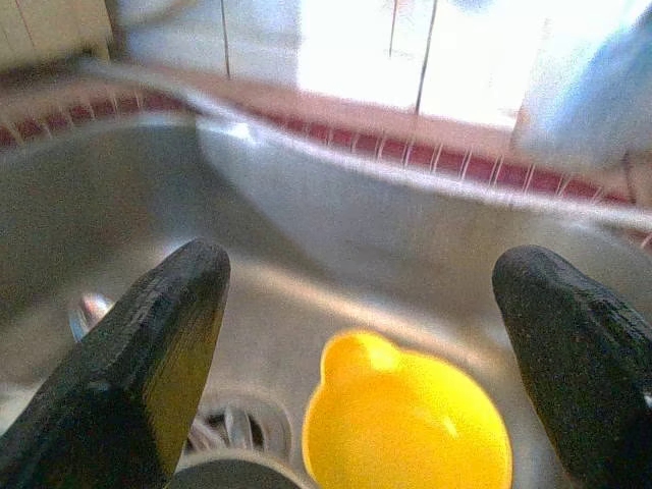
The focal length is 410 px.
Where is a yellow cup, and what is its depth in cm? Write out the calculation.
Position in the image: (408, 427)
Edges: (307, 409), (496, 409)
Apparent size = 496 - 307 = 189 px
Actual size ≈ 10.7 cm
Distance from the camera = focal length * actual size / apparent size = 410 * 10.7 / 189 = 23.2 cm
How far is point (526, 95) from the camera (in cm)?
25.5
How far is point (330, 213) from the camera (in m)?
0.307
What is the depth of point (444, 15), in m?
0.290
